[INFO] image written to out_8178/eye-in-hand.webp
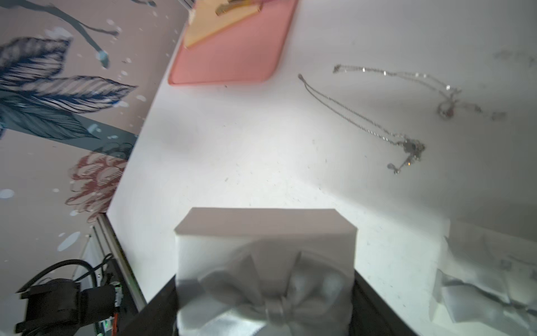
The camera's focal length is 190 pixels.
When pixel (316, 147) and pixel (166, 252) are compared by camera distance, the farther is pixel (166, 252).
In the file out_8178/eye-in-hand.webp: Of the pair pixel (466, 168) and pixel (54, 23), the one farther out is pixel (54, 23).
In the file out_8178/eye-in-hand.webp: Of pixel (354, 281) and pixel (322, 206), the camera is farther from pixel (322, 206).
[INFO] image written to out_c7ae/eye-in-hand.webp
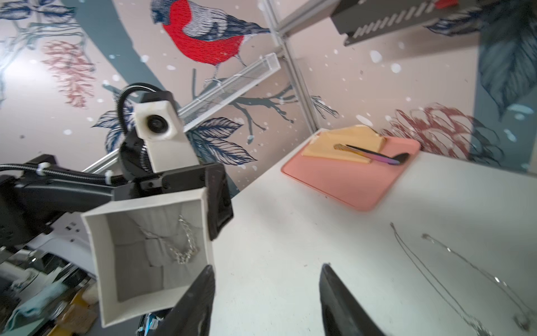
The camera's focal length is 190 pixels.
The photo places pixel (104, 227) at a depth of 13.0 cm.
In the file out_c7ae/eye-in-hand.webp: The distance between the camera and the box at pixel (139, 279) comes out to 14.2 cm.
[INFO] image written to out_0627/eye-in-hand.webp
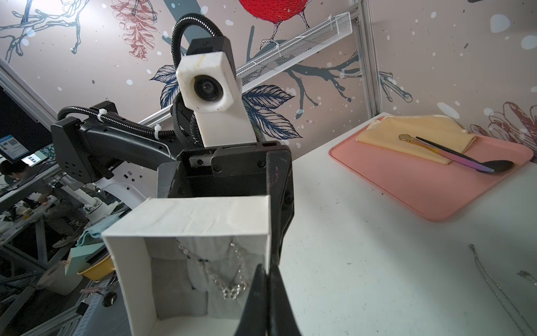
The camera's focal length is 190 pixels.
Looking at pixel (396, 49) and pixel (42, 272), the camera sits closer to pixel (396, 49).
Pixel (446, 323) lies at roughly 27.3 cm from the camera.
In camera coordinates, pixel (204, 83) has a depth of 13.2 cm.
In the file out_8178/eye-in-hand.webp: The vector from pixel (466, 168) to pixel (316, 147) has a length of 14.4 cm.
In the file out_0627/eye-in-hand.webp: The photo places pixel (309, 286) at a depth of 38.8 cm.
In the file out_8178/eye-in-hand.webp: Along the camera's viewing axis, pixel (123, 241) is 49.0 cm out.
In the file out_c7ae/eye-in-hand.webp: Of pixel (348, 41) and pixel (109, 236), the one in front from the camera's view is pixel (109, 236).
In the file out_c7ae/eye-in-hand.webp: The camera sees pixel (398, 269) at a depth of 33.8 cm.
